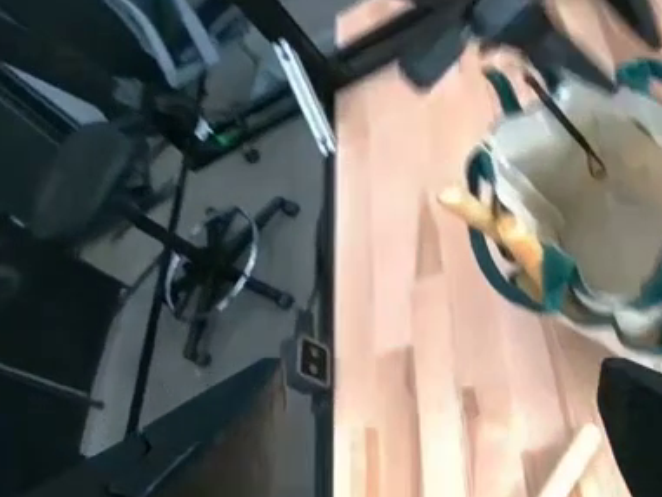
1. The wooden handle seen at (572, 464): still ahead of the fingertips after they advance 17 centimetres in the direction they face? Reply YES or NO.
YES
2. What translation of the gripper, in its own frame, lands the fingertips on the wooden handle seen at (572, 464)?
It's 4.5 inches to the right, 8.3 inches down and 9.4 inches forward in the gripper's frame.
